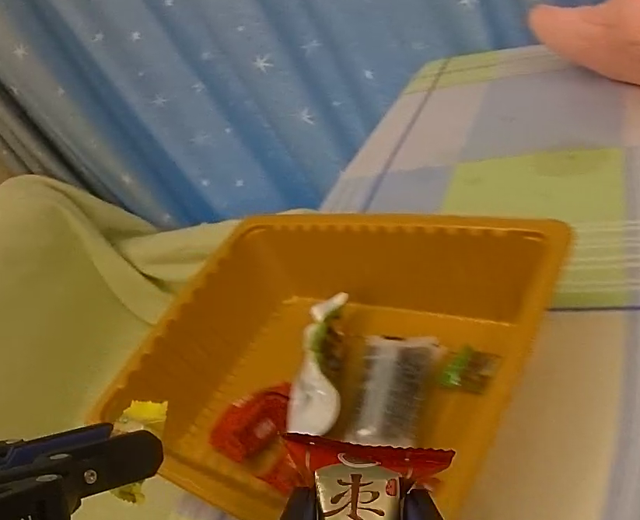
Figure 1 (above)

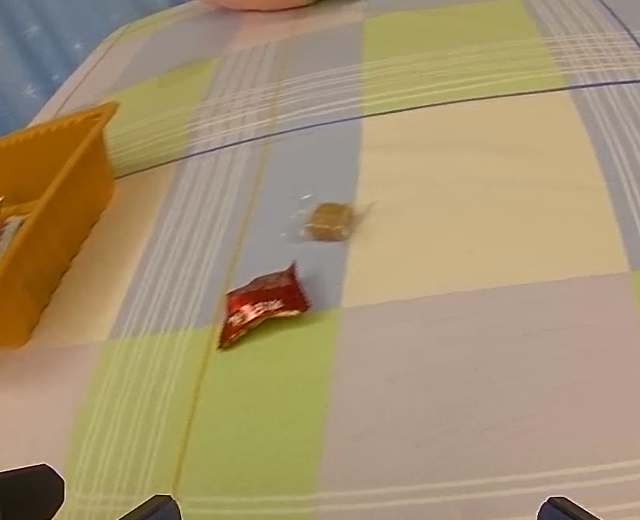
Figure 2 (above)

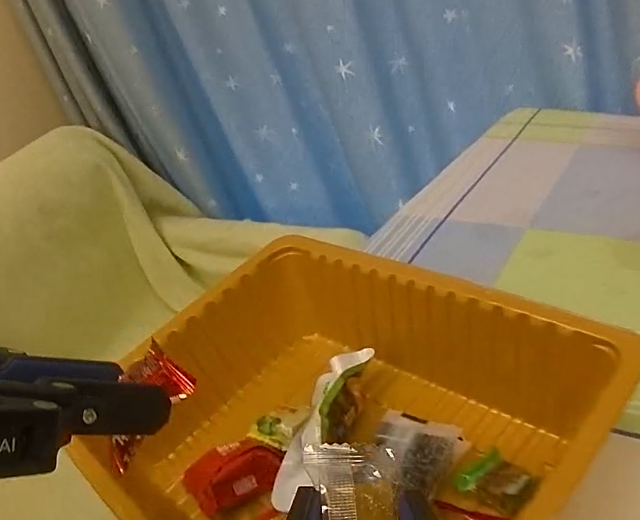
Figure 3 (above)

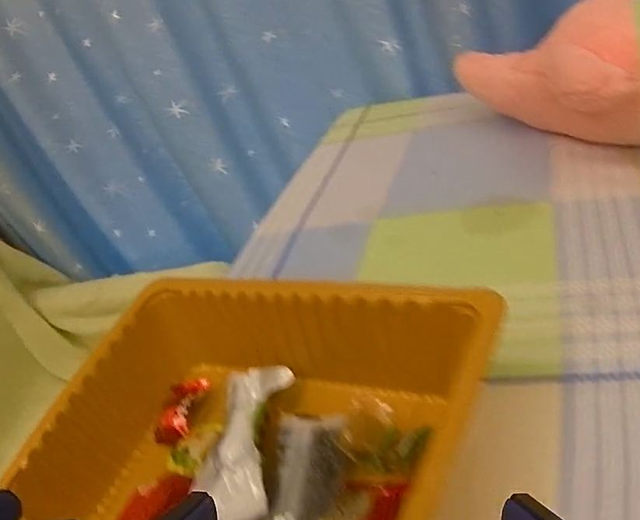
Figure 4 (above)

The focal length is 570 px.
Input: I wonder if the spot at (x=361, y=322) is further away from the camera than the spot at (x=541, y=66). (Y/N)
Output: N
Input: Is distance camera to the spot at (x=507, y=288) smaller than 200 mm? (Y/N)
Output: N
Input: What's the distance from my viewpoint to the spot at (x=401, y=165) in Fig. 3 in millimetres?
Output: Approx. 900 mm
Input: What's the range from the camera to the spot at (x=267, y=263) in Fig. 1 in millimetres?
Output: Approx. 465 mm
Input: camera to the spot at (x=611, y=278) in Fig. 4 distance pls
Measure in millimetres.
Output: Approx. 346 mm
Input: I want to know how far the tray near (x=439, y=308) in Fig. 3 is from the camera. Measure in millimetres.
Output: Approx. 317 mm
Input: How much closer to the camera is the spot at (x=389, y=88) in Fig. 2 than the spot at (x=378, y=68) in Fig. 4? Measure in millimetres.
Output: 300 mm
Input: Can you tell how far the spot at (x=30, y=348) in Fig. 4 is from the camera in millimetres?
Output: Approx. 1107 mm
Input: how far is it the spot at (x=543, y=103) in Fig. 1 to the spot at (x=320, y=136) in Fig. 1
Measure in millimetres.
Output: Approx. 483 mm
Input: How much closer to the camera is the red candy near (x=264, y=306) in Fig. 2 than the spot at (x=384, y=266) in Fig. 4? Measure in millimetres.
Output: 148 mm
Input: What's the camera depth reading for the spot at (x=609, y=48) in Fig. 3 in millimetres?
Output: Approx. 595 mm
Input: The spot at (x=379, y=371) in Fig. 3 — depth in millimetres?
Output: Approx. 363 mm
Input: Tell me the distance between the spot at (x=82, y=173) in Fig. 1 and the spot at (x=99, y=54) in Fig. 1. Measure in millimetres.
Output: Approx. 337 mm
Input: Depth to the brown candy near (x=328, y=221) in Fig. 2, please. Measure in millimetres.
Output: Approx. 327 mm
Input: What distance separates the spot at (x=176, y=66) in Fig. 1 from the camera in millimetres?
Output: Approx. 1013 mm
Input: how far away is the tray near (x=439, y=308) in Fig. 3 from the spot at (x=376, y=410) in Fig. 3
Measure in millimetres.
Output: Approx. 73 mm
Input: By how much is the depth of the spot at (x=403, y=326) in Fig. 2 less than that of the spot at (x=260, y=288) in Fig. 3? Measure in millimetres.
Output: 128 mm
